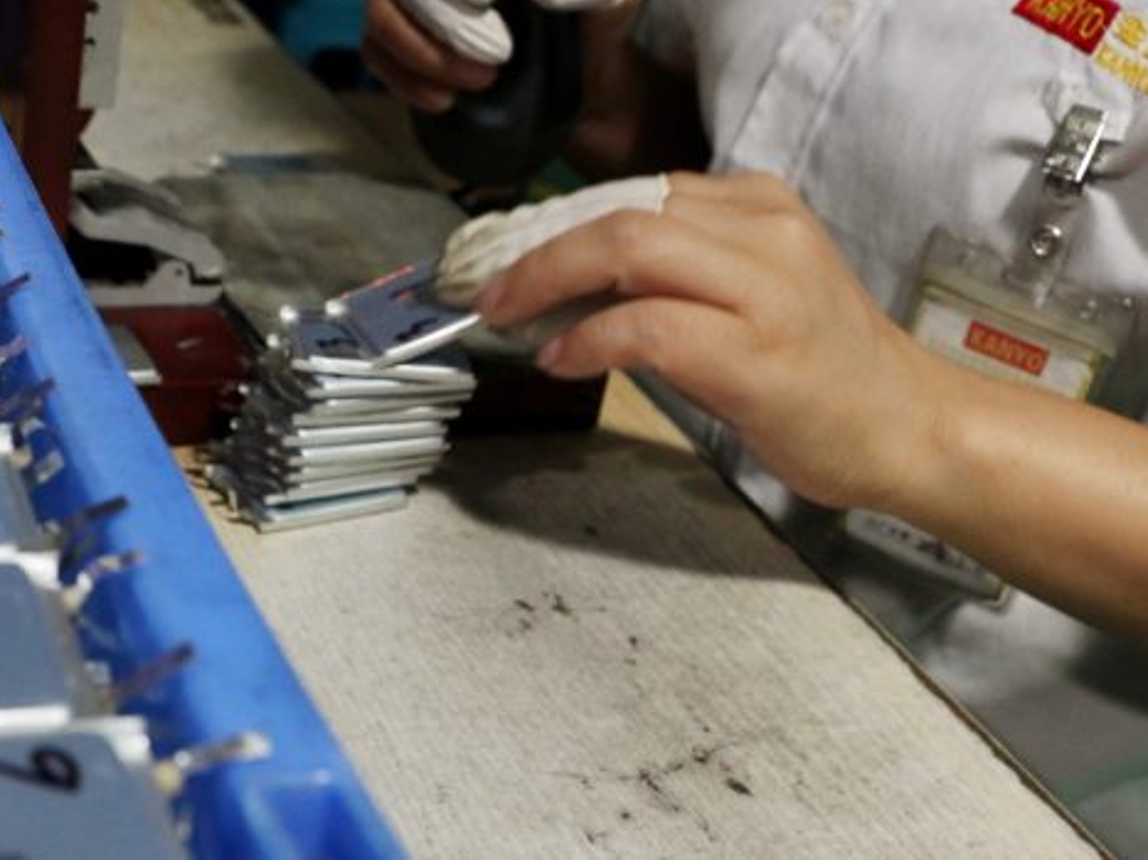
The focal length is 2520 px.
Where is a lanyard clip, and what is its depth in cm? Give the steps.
Pixel: (1060, 198)
Opposite edges: (1028, 294), (1092, 107)
Size in pixels = sqrt((1092 - 1028)^2 + (294 - 107)^2) = 198 px
Actual size ≈ 5.1 cm
Distance = focal length * actual size / size in pixels = 2520 * 5.1 / 198 = 64.9 cm
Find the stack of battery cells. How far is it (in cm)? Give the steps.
Pixel: (348, 405)
Opposite edges: (245, 516), (439, 304)
Size in pixels = sqrt((439 - 245)^2 + (516 - 304)^2) = 287 px
Actual size ≈ 6.7 cm
Distance = focal length * actual size / size in pixels = 2520 * 6.7 / 287 = 58.8 cm
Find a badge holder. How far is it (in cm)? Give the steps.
Pixel: (1011, 328)
Opposite edges: (922, 570), (1090, 107)
Size in pixels = sqrt((1090 - 922)^2 + (570 - 107)^2) = 493 px
Actual size ≈ 12.6 cm
Distance = focal length * actual size / size in pixels = 2520 * 12.6 / 493 = 64.4 cm
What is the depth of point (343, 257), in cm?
69.5
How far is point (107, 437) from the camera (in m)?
0.429
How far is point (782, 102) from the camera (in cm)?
72.1
